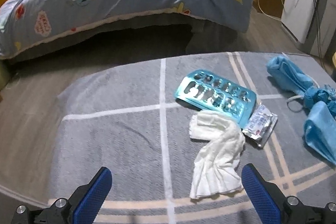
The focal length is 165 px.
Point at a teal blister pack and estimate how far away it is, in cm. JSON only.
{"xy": [217, 99], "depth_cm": 20.0}
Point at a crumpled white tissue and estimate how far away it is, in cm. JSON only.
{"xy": [217, 159], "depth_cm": 15.7}
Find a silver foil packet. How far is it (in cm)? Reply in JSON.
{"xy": [260, 127], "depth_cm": 17.3}
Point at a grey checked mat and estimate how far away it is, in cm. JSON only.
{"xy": [124, 137], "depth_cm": 18.4}
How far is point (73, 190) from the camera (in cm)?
14.5
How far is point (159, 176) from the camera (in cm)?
15.8
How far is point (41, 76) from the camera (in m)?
0.694
